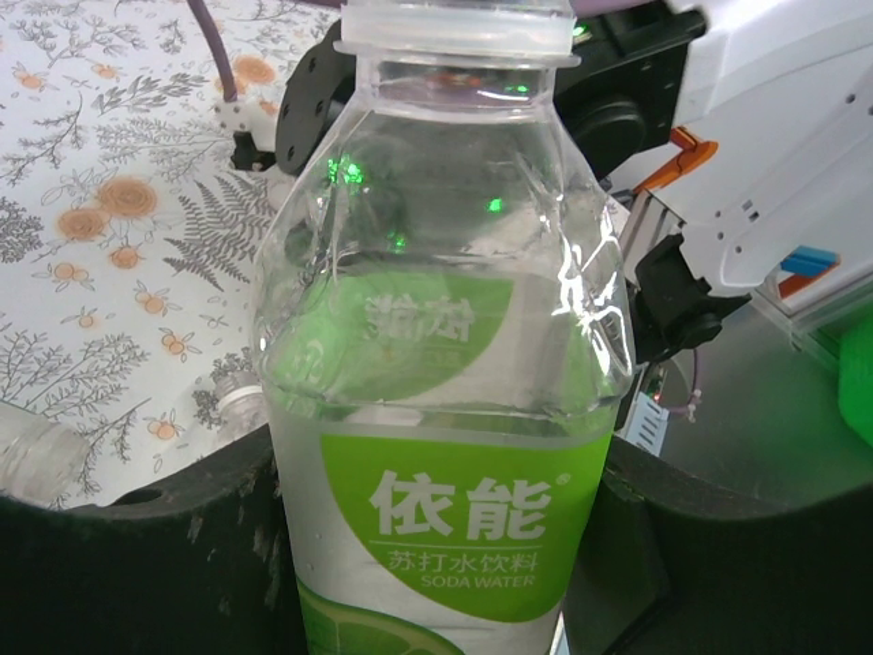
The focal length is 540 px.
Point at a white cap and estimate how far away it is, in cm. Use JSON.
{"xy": [532, 30], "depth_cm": 7.1}
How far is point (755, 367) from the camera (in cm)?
66.9
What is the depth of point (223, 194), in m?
0.453
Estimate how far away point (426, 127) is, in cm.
7.6
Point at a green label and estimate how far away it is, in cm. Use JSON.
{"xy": [474, 524], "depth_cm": 7.7}
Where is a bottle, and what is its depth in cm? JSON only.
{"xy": [444, 351], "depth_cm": 6.9}
